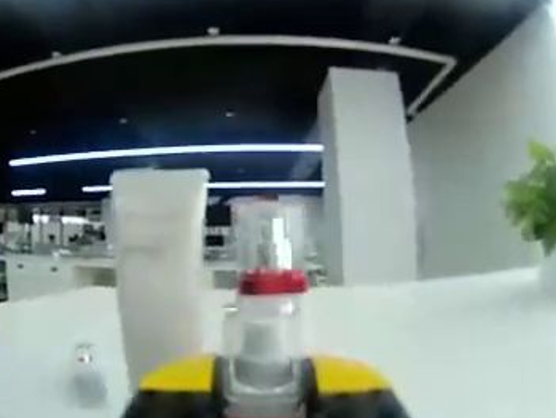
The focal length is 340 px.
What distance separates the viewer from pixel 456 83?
311.3 cm

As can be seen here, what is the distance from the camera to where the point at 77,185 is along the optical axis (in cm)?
456.0

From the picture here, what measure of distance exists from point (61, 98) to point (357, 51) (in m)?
3.480

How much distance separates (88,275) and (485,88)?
4.067 m

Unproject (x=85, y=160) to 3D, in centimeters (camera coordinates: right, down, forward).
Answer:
(-305.4, -78.6, 464.4)

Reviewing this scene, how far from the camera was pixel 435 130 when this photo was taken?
12.051 ft

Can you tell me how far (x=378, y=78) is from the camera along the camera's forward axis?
320.2 cm

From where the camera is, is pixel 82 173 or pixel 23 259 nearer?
pixel 23 259

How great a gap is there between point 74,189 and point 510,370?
5.523m

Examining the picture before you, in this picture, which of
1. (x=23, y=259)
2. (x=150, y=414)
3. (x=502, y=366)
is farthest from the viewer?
(x=23, y=259)

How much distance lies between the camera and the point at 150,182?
7.13 inches

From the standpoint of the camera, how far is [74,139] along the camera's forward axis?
4423 mm

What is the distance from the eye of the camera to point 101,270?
2661mm

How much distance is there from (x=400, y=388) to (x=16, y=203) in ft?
19.875

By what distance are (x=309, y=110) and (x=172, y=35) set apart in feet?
7.007

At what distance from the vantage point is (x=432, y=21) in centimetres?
249.9

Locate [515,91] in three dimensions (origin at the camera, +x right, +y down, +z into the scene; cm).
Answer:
(201.5, -99.0, 217.2)

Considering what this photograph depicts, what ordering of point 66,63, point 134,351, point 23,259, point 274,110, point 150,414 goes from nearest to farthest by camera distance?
point 150,414, point 134,351, point 23,259, point 66,63, point 274,110

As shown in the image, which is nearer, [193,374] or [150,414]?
[150,414]

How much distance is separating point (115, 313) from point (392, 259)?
2745 mm

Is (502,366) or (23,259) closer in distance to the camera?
(502,366)

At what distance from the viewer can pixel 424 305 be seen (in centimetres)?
67.7

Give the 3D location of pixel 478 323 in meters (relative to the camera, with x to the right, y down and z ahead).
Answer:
(0.342, 0.191, 0.468)
